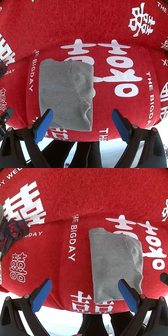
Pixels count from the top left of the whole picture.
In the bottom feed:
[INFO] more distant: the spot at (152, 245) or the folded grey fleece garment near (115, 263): the spot at (152, 245)
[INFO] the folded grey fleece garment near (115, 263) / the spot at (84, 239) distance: 18.7 centimetres
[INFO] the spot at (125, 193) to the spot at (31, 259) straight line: 58.1 centimetres
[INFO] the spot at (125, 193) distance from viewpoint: 24.7 centimetres
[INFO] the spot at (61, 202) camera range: 33.1 centimetres
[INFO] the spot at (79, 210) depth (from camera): 35.6 centimetres
